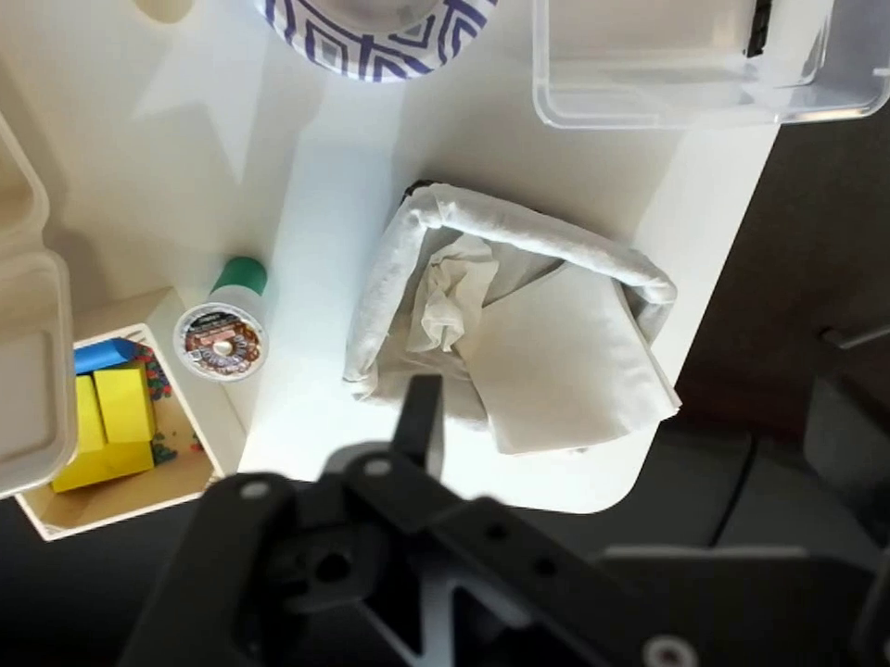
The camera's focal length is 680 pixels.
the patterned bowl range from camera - 419 mm
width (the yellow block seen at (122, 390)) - 34 mm
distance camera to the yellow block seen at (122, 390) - 471 mm
